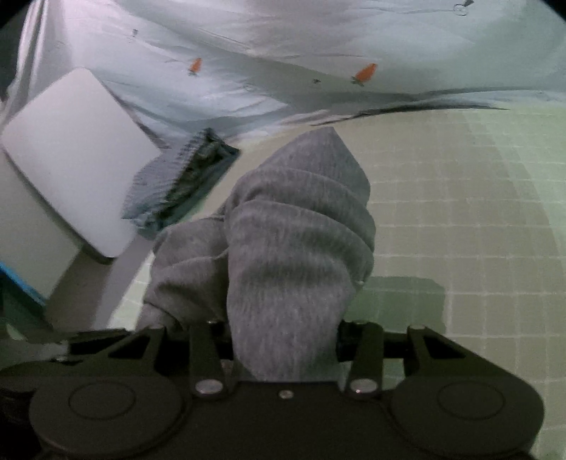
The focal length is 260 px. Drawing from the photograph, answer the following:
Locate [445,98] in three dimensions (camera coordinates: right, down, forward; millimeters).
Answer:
(331, -311, 417)

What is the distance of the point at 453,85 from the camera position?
0.387 metres

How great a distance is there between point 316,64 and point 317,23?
3.89 inches

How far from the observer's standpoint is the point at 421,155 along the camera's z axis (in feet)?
1.149

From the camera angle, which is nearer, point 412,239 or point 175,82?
point 412,239

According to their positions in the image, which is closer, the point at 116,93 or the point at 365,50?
the point at 365,50

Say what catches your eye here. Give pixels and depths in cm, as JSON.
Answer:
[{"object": "white board", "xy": [78, 159], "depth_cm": 51.8}]

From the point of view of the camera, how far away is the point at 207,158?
577 mm

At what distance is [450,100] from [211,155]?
0.560 metres

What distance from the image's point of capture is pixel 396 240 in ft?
0.926

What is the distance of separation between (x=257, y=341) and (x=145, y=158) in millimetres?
778

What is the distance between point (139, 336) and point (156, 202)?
496mm

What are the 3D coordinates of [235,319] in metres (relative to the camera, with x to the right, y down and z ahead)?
(-0.020, 0.027, 0.093)

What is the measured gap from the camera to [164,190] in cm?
49.0

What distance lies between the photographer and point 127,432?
0.035 meters

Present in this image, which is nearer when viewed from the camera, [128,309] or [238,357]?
[238,357]

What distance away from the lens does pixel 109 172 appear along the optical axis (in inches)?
23.25

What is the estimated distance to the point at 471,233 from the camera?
0.242m
